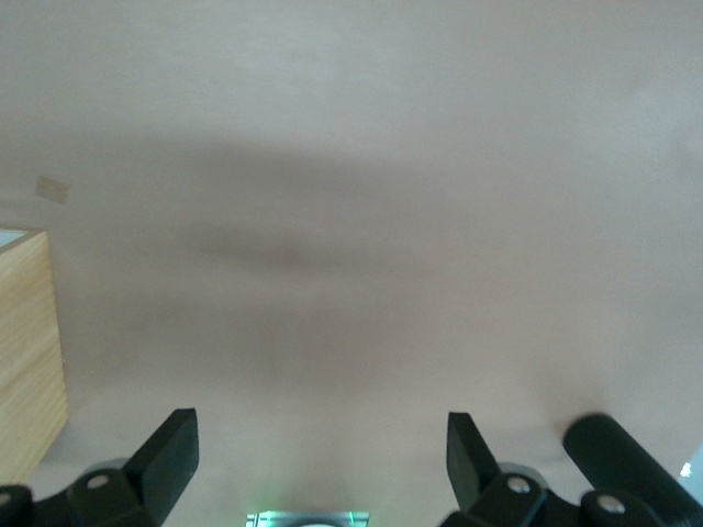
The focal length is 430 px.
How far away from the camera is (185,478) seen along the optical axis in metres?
0.140

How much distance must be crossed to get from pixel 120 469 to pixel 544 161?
52.2 centimetres

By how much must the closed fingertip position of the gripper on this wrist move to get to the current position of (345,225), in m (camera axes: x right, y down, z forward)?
(0.000, -0.106, 0.339)

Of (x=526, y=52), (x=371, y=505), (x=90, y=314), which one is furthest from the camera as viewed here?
(x=371, y=505)

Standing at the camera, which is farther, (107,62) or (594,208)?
(594,208)

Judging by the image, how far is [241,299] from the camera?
0.517 meters

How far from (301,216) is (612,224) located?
40.4 cm

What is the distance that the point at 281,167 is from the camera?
0.467 metres

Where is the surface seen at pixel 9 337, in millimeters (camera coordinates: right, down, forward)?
(-330, 69, 403)

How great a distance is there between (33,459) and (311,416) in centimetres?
32.2

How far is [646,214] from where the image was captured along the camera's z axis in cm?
55.6

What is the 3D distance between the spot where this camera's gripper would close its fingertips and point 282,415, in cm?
46.0

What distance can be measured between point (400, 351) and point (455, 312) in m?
0.091

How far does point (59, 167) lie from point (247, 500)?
0.520 metres

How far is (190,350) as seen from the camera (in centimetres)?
53.3

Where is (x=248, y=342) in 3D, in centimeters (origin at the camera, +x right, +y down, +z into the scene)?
(-13.4, 9.8, 54.0)

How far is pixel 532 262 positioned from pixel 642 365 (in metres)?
0.282

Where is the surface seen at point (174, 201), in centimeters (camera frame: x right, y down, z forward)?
(-19.7, -7.0, 46.4)

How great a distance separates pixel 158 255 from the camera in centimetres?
48.3

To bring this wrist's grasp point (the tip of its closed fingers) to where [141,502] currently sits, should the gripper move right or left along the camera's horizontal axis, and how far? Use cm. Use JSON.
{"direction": "left", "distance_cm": 4.7}

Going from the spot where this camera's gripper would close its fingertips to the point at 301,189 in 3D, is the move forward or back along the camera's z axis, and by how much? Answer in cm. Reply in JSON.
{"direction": "forward", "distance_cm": 31.5}

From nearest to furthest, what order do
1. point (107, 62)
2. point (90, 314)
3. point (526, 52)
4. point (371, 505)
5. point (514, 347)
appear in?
1. point (107, 62)
2. point (526, 52)
3. point (90, 314)
4. point (514, 347)
5. point (371, 505)

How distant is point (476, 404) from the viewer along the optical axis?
0.633 meters

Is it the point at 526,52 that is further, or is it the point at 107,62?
the point at 526,52

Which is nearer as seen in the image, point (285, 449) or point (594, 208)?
point (594, 208)

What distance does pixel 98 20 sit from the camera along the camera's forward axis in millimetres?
394

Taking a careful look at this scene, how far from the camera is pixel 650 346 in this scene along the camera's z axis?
0.642 meters
